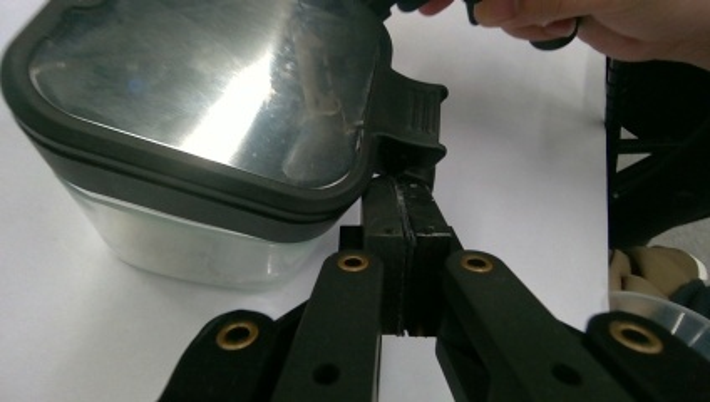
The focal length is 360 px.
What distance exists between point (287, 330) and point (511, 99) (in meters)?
0.240

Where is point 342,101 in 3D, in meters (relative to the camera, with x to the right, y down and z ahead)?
(-0.003, -0.026, 0.094)

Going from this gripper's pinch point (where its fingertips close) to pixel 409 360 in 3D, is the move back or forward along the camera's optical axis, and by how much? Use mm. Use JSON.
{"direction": "forward", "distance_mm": 39}

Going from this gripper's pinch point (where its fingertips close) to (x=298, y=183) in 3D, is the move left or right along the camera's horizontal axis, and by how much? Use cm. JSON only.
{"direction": "left", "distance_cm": 2.2}

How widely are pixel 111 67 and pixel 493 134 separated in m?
0.208

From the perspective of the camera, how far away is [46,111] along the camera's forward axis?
0.216 ft

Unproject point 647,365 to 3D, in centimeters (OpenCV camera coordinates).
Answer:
(4.2, 2.4, 5.2)

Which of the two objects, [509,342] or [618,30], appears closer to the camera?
[509,342]

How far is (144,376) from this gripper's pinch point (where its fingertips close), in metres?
0.095

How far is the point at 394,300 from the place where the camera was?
80 mm

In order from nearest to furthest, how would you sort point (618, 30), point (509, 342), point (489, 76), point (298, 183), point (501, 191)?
point (509, 342), point (298, 183), point (618, 30), point (501, 191), point (489, 76)

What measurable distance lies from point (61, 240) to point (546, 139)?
0.269m

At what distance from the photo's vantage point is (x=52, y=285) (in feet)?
0.396

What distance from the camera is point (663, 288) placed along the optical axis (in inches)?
11.08

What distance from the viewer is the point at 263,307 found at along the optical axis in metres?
0.140

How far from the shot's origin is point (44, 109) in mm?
66

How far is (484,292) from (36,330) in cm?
13.7

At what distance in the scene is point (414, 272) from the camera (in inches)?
3.11

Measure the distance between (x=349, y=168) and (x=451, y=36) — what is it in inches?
8.35

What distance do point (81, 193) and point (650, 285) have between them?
0.363 meters

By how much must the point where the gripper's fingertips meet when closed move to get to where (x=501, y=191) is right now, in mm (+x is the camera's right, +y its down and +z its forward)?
(76, -12, 98)

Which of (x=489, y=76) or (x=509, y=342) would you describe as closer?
(x=509, y=342)

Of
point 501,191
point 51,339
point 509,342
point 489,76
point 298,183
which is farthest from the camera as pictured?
point 489,76

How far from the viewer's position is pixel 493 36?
271 mm

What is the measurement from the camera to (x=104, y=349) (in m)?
0.118

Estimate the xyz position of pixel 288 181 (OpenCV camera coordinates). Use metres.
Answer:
(-0.014, -0.004, 0.077)

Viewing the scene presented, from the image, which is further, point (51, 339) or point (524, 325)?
point (51, 339)
